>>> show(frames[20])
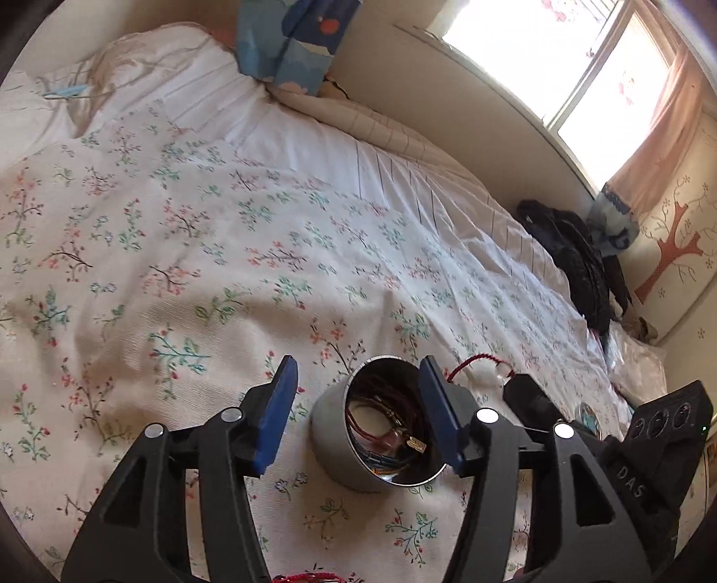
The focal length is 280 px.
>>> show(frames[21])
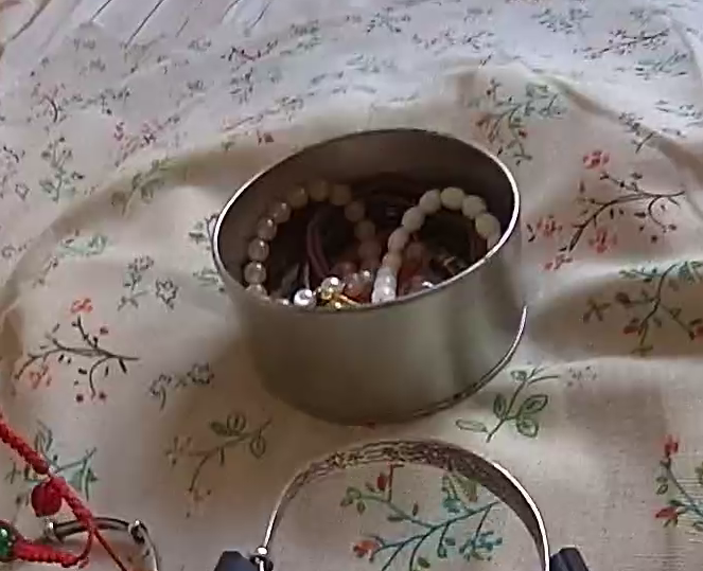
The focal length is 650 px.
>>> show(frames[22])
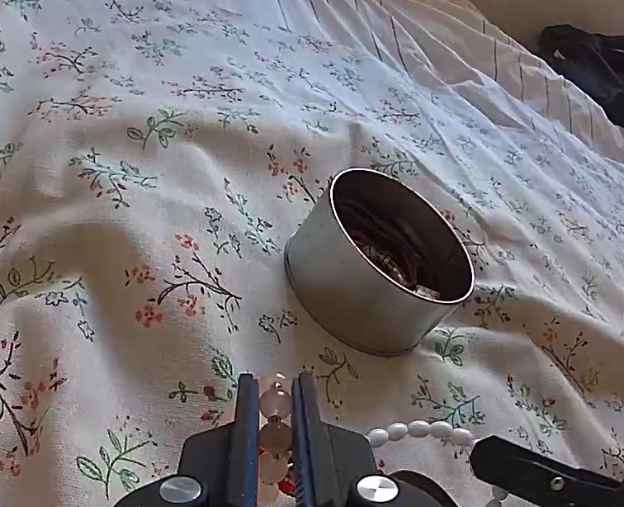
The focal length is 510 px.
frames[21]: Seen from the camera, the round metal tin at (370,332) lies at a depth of 17.6cm.
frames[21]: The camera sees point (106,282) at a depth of 25.6cm.
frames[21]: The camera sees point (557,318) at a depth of 20.9cm.
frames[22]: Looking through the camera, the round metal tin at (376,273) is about 24.0cm away.
